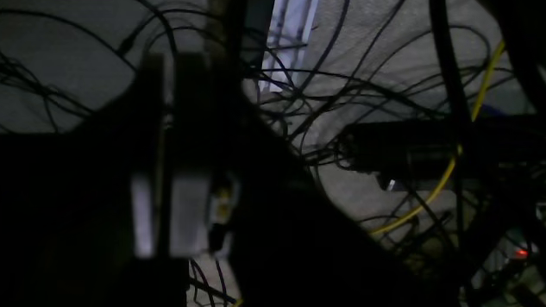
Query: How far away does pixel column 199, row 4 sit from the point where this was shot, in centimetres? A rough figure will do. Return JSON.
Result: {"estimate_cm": 63}
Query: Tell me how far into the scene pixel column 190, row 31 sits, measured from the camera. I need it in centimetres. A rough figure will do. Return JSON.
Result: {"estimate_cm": 65}
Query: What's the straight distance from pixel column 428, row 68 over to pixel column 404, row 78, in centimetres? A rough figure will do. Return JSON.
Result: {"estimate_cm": 4}
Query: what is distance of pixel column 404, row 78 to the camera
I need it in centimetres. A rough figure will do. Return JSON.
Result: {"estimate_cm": 77}
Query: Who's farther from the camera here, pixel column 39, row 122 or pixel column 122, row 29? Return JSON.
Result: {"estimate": "pixel column 39, row 122"}
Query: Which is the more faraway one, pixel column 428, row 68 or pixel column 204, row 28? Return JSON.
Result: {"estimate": "pixel column 428, row 68"}
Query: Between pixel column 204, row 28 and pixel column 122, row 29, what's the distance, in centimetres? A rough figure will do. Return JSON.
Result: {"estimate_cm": 12}
